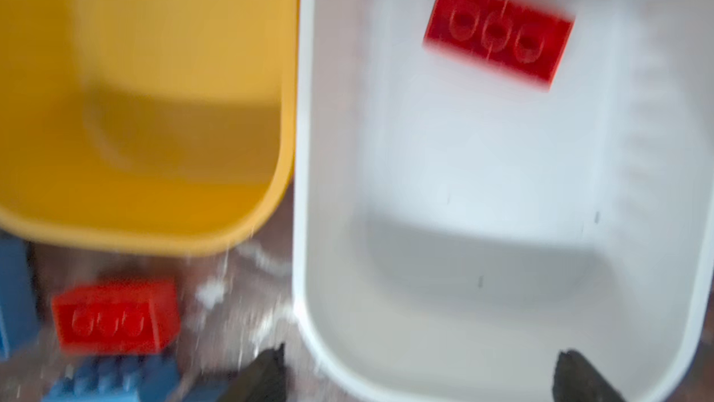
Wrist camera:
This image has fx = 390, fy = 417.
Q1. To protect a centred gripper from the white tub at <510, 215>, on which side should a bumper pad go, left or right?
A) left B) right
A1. B)

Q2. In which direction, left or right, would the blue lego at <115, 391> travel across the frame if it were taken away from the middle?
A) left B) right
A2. A)

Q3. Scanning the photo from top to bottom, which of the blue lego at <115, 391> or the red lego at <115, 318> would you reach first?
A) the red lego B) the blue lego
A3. A)

